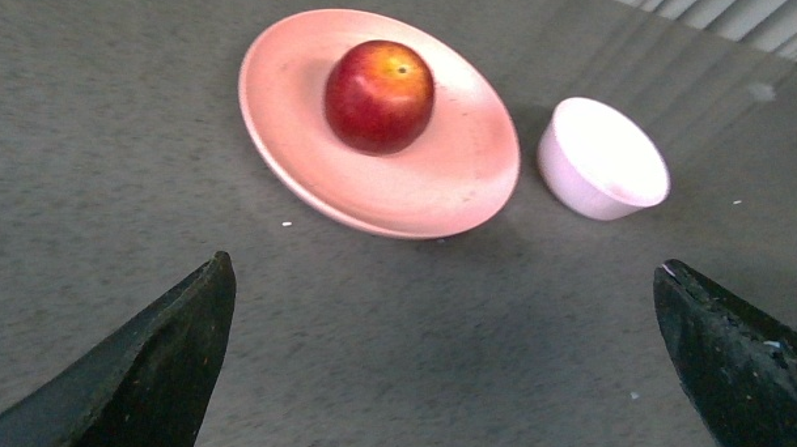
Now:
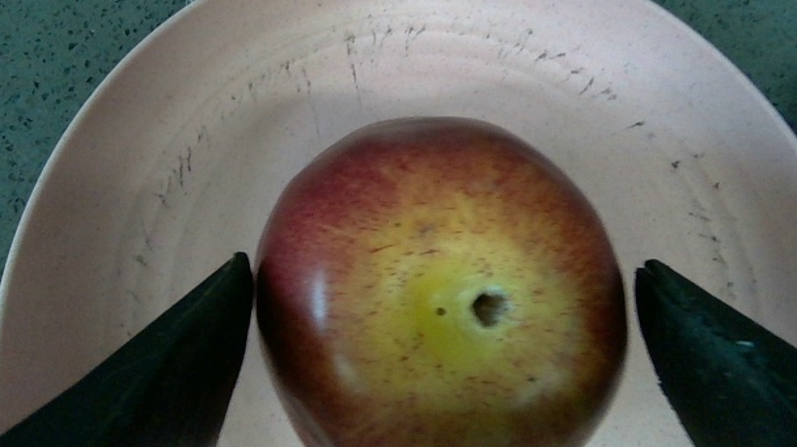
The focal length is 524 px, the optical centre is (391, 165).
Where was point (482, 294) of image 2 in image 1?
[401, 69]
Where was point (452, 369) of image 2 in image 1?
[393, 78]
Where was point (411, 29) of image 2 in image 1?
hidden
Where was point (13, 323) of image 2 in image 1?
[246, 78]
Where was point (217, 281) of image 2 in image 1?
on the gripper
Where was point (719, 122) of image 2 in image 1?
[482, 96]
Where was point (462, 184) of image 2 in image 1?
[399, 47]
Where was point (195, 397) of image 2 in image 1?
on the gripper
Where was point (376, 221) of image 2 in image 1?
[378, 49]
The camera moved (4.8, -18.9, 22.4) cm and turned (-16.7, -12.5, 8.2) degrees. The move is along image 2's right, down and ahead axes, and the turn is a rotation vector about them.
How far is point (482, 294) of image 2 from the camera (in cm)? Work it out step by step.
Match in image 1: (401, 69)
Lens distortion: small
With the camera's turn undone = (401, 69) rotated by (16.7, 12.5, -8.2) degrees = (498, -118)
Disparity in y = -118 - 294 = -412 px
Pixels from centre = -118 - 165 = -283 px
Depth = (focal length * move down - pixels from centre * move ahead) / disparity = (524 * (-18.9) - (-283) * 22.4) / (-412) = (-9903.6 - (-6339.2)) / (-412) = -3564.4 / (-412) = 8.7 cm
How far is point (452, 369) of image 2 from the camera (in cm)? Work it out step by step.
Match in image 1: (393, 78)
Lens distortion: small
With the camera's turn undone = (393, 78) rotated by (16.7, 12.5, -8.2) degrees = (490, -105)
Disparity in y = -105 - 369 = -474 px
Pixels from centre = -105 - 165 = -270 px
Depth = (focal length * move down - pixels from centre * move ahead) / disparity = (524 * (-18.9) - (-270) * 22.4) / (-474) = (-9903.6 - (-6048)) / (-474) = -3855.6 / (-474) = 8.1 cm
